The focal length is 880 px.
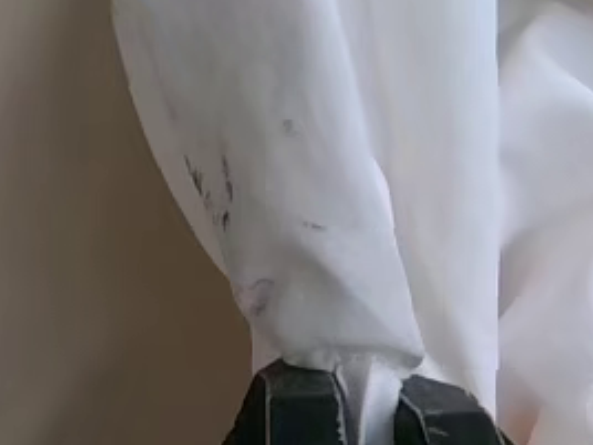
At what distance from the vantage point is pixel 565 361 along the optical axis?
123mm

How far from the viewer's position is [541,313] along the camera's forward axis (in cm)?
12.6

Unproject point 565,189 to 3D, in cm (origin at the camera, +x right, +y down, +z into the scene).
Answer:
(4.1, -0.5, 13.5)

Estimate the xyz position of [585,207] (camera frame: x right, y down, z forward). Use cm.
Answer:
(4.4, -0.2, 13.5)

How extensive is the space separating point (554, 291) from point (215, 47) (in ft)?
0.217

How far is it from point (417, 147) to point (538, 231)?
44 mm

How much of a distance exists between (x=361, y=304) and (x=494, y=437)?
0.018 metres

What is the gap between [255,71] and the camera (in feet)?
0.283

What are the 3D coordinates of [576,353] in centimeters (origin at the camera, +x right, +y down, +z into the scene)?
(4.0, 1.9, 12.3)

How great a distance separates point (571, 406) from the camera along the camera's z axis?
120 millimetres

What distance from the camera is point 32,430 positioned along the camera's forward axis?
0.117 metres

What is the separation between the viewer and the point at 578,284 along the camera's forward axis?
0.419 feet

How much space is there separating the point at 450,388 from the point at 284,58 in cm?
3.5

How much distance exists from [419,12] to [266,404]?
4.8 centimetres

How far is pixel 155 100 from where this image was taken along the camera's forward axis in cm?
10.0

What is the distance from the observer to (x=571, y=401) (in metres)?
0.121

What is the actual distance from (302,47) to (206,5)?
0.011m

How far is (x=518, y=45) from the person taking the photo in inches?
5.44
